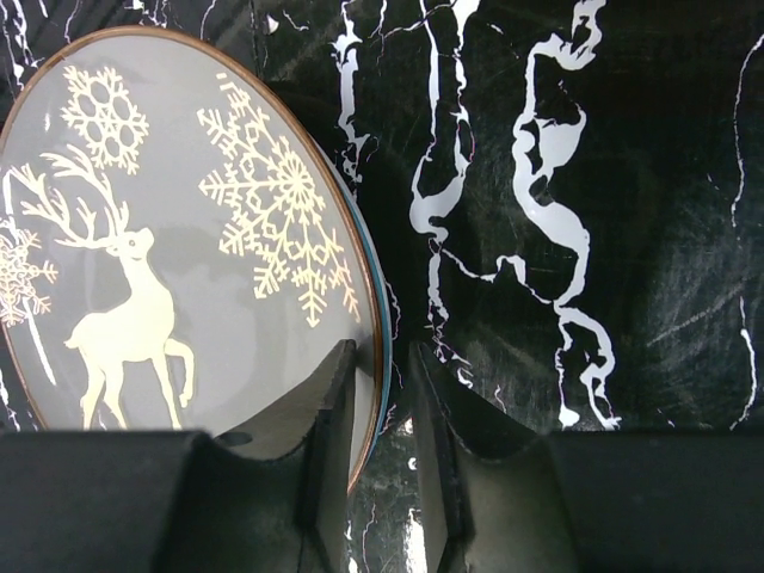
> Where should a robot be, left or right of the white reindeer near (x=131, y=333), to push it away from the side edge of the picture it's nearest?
left
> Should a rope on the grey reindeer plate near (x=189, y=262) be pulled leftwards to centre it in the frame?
no
